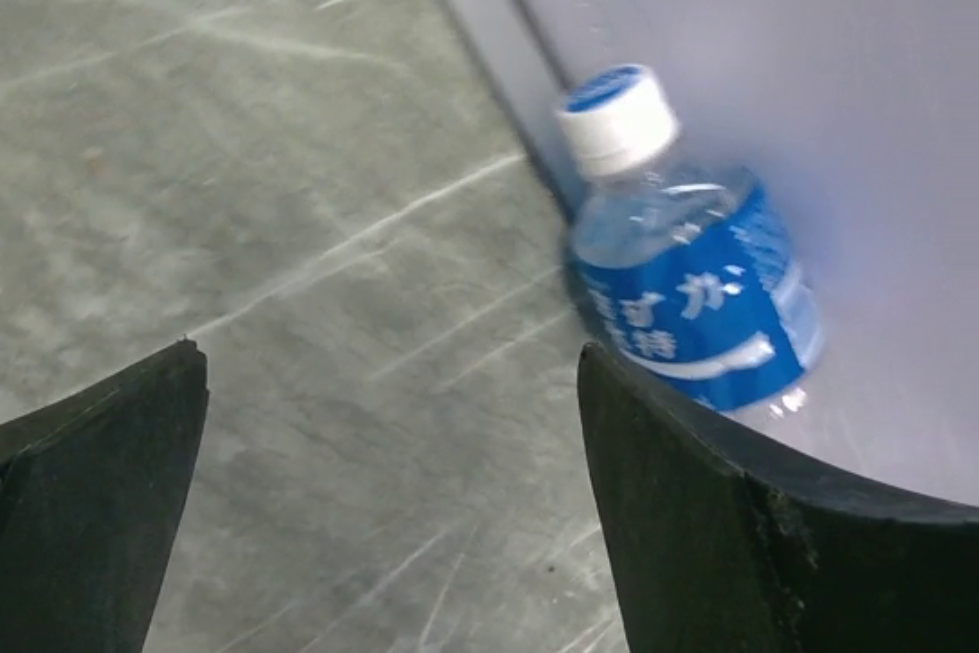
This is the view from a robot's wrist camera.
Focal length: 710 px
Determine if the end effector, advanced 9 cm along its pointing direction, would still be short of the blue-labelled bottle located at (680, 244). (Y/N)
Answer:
N.
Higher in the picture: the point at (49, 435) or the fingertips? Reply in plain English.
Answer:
In the picture, the fingertips appear higher than the point at (49, 435).
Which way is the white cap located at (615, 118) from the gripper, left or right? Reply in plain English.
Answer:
The white cap located at (615, 118) is positioned to the gripper's right.
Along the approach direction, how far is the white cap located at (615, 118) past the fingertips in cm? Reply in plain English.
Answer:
Counting only the direction the gripper points, the white cap located at (615, 118) is ahead of the jaw tips by 8.4 cm.
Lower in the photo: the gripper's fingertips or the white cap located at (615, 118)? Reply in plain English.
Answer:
In the photo, the gripper's fingertips appear lower than the white cap located at (615, 118).
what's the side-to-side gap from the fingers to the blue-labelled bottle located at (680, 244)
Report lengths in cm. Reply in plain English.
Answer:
The left/right gap between the gripper fingers and the blue-labelled bottle located at (680, 244) measures 8.4 cm right.
